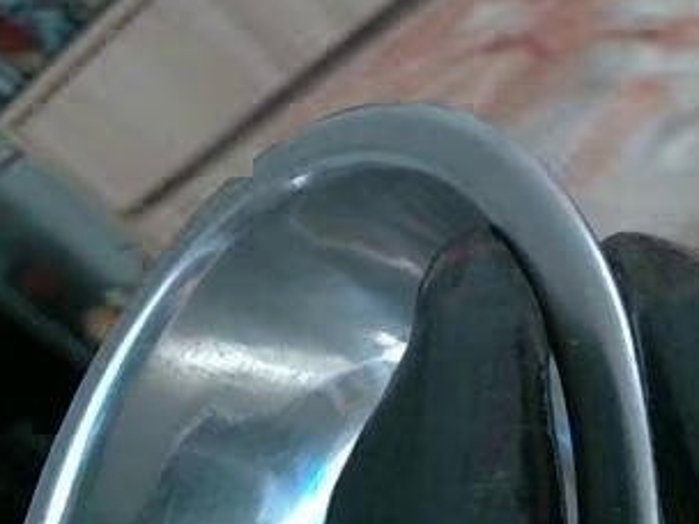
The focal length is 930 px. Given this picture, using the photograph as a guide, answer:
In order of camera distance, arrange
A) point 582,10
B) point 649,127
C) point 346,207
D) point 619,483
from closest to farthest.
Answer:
point 619,483 → point 346,207 → point 649,127 → point 582,10

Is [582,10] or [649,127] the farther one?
[582,10]

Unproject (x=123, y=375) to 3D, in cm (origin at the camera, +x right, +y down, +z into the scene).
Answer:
(-3.6, 1.8, 15.6)

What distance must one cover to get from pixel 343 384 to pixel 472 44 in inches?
18.94

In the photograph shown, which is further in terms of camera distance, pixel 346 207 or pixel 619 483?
pixel 346 207

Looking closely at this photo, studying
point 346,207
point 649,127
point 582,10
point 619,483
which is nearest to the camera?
point 619,483

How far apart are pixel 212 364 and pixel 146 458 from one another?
0.058ft

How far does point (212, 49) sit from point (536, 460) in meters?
0.931

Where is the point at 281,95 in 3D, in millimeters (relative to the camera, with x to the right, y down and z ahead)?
(-68, -174, 969)

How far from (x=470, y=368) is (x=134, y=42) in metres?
0.954

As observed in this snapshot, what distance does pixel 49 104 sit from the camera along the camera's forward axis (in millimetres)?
1040

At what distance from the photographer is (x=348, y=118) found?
0.410 ft

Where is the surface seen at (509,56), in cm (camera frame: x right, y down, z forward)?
(9.4, -12.1, 52.9)

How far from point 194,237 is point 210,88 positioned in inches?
33.87

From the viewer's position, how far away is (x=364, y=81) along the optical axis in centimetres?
73.1

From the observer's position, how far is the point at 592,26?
0.470 meters

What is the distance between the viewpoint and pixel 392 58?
72.4cm

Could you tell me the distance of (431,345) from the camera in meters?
0.074

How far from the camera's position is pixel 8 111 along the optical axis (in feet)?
3.470

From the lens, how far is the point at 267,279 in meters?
0.147

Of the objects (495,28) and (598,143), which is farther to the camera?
(495,28)

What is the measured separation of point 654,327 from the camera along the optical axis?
0.073 m

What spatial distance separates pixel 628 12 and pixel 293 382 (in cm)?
36.2
